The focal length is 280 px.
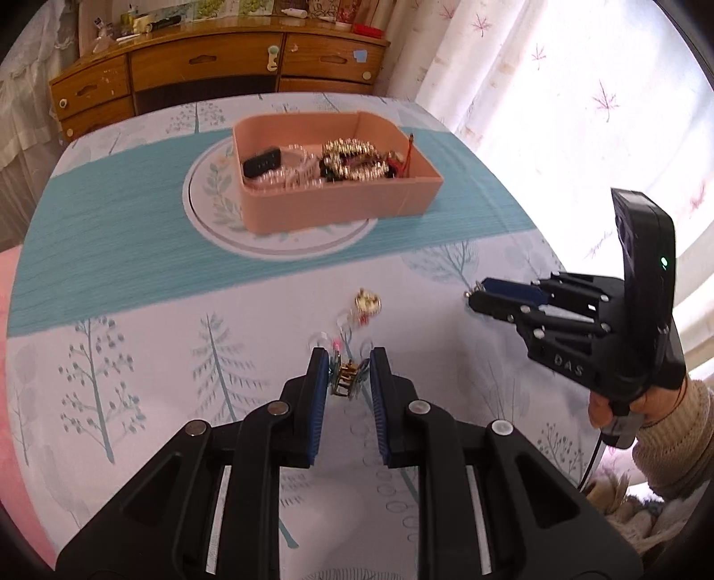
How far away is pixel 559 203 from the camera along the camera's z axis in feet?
1.214

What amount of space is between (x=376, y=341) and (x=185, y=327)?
0.134m

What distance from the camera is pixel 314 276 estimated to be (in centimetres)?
20.5

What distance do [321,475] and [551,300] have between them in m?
0.220

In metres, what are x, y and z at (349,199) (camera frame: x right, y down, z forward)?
(0.000, -0.065, 0.214)

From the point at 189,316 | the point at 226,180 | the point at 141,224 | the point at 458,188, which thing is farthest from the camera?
the point at 458,188

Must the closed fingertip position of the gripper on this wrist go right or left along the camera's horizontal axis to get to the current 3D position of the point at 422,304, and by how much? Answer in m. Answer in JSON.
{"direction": "right", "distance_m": 0.058}

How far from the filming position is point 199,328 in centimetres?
16.2

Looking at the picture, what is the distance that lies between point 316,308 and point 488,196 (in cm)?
29.6

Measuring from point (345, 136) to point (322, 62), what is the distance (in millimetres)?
656

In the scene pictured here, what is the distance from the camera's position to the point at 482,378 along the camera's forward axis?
0.629 ft

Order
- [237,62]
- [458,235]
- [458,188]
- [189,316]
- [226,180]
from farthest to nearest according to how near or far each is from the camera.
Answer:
[237,62] → [458,188] → [458,235] → [226,180] → [189,316]

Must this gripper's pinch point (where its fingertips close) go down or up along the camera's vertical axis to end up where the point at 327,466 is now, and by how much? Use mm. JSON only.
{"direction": "down", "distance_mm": 78}

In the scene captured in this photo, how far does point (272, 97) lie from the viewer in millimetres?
354

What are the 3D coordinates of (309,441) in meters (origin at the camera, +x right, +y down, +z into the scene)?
(-0.012, 0.047, 0.070)

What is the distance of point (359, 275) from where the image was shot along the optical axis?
0.705ft

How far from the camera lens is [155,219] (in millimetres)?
196

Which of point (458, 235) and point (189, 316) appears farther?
point (458, 235)

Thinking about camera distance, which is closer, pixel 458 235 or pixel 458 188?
pixel 458 235

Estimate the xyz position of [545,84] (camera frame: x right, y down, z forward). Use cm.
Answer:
(36.3, -36.5, 31.0)

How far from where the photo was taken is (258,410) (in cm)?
7.6

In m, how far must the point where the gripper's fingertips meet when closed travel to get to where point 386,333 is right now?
0.069

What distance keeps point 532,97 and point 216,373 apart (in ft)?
2.050

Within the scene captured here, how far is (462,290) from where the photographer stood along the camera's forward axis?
0.233 m

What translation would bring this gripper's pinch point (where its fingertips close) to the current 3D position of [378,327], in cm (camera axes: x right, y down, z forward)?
(2.1, -0.1, 6.5)

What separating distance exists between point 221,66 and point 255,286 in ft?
2.721

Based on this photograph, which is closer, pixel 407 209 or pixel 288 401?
pixel 288 401
